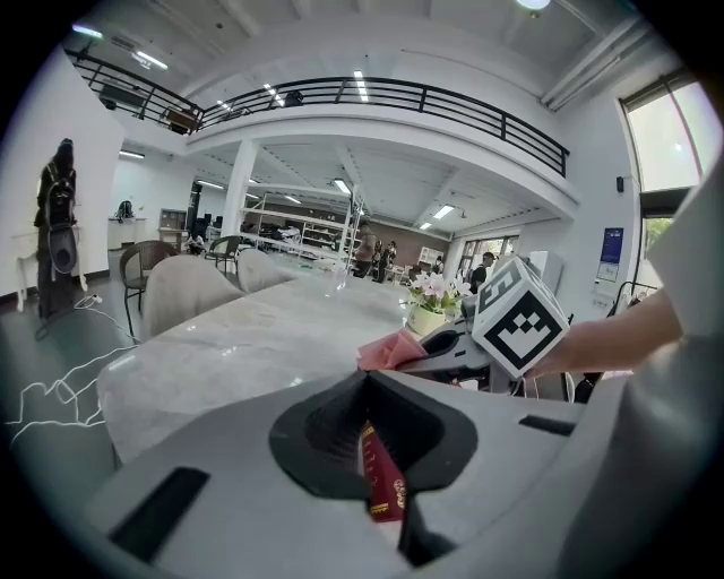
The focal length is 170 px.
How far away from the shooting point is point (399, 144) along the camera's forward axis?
176.3 cm

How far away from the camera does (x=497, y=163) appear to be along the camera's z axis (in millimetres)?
1587

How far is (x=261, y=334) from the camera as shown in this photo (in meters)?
0.312

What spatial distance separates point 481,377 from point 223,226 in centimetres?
349.4

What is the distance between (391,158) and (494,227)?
10.194ft

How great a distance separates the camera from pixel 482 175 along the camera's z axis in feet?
6.025

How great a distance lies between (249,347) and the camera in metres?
0.265

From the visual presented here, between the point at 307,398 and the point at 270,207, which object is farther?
the point at 270,207

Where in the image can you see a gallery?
(362, 96)

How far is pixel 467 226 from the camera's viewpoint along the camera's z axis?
451.5 cm

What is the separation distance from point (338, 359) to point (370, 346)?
0.115 meters

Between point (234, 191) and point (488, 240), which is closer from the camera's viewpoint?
point (234, 191)

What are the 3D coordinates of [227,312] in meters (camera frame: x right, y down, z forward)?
(-0.319, 0.060, 0.339)

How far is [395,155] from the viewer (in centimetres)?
248.8

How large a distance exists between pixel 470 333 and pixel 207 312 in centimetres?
49.3

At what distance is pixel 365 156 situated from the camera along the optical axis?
270.9 centimetres

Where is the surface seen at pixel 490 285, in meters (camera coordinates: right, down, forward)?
(0.134, -0.002, 0.157)

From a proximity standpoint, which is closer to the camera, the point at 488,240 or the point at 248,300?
the point at 248,300
